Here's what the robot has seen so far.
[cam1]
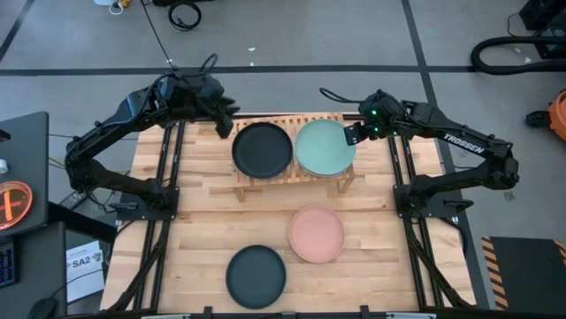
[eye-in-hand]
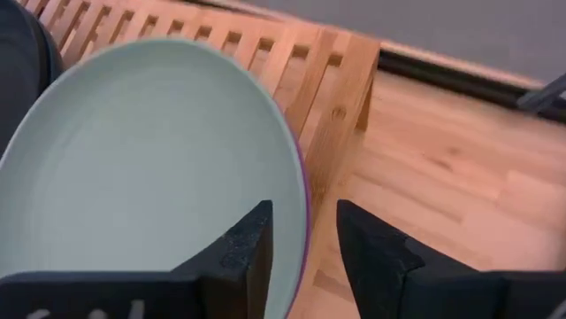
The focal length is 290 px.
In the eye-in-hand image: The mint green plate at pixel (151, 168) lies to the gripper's left.
